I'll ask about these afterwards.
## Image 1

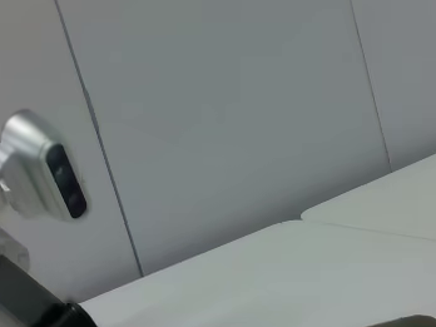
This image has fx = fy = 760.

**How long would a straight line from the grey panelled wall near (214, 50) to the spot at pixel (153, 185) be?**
18.2 centimetres

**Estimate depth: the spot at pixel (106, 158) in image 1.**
87.7 centimetres

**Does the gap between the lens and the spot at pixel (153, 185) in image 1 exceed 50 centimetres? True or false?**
True

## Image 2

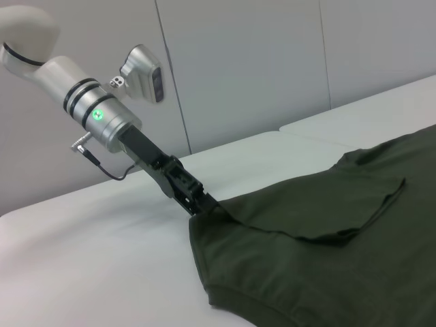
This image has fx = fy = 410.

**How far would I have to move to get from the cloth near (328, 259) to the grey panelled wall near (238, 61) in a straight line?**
61.2 centimetres

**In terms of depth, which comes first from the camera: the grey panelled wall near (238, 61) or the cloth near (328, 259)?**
The cloth

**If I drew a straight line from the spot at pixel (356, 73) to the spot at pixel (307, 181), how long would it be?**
58.1 centimetres

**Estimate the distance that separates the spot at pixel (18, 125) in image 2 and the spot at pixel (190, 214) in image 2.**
39.3 centimetres

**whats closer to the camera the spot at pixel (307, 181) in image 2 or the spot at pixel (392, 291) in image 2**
The spot at pixel (392, 291) in image 2

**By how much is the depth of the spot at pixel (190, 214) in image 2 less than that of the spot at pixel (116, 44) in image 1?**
29.3 centimetres

